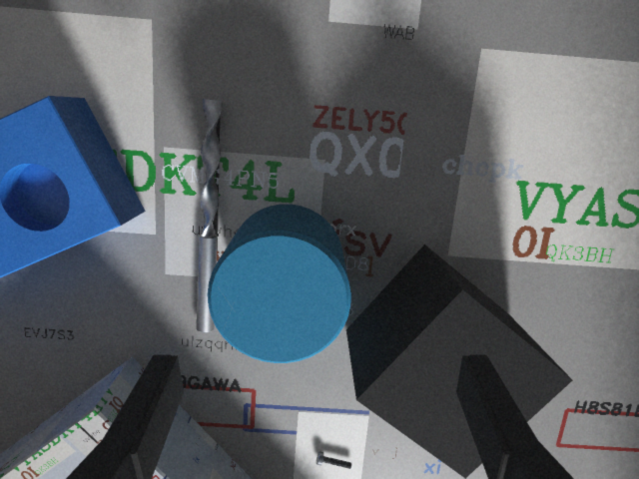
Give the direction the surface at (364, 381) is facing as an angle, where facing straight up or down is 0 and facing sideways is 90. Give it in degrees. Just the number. 90
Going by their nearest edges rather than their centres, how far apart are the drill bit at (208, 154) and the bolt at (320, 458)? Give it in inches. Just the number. 3
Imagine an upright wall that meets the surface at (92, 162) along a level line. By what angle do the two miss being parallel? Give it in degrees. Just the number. 1
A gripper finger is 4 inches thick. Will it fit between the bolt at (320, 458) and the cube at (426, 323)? No
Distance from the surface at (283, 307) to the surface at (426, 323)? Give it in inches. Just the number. 2
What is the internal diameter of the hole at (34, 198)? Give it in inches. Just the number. 1
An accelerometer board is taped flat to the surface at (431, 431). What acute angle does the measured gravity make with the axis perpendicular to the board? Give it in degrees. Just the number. 0
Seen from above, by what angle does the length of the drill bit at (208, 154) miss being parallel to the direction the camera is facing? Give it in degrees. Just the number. 8
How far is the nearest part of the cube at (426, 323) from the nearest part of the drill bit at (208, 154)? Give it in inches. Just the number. 2
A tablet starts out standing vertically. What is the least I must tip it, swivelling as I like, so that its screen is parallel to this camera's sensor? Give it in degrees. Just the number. 74
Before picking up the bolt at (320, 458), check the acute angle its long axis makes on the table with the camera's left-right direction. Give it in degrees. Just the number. 17
